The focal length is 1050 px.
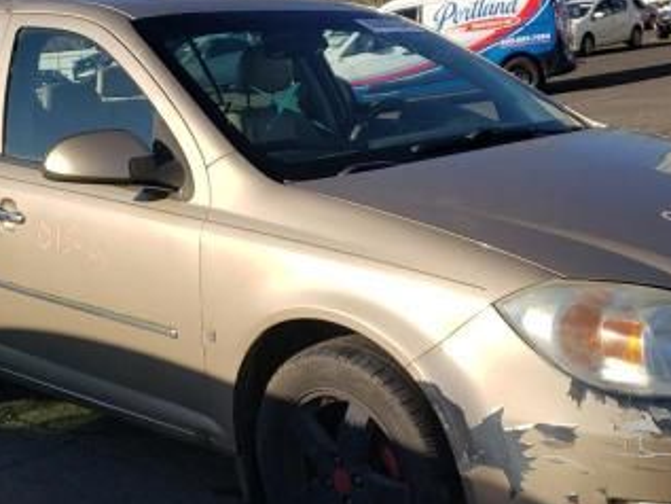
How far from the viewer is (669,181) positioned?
3067 mm

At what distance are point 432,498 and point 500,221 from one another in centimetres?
73

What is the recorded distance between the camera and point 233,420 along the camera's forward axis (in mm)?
3130

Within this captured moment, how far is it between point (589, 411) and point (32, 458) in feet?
8.56

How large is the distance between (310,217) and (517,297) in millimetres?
699

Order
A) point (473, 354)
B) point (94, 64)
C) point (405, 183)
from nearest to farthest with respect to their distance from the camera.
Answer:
point (473, 354), point (405, 183), point (94, 64)

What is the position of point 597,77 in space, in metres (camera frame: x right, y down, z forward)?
(5.62, -3.73, 22.53)

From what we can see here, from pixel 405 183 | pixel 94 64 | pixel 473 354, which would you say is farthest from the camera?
pixel 94 64

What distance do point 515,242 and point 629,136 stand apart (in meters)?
1.34

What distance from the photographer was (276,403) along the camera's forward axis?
9.74ft

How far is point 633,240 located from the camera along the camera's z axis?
2.60 m

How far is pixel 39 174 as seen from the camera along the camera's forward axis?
3.70m

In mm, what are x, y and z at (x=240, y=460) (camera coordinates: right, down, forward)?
(-289, 633, 3168)

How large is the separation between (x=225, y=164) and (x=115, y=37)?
2.35 ft

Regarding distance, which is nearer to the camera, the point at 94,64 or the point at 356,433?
the point at 356,433

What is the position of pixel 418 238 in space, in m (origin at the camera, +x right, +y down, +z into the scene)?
(0.21, -0.03, 2.65)

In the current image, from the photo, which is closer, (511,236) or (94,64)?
(511,236)

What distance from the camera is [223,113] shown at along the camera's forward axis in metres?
3.31

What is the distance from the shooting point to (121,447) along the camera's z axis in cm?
420

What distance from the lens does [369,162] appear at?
10.7 feet

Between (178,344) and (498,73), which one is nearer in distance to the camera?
(178,344)

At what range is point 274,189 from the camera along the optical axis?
3022 mm

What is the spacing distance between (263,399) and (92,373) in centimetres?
85
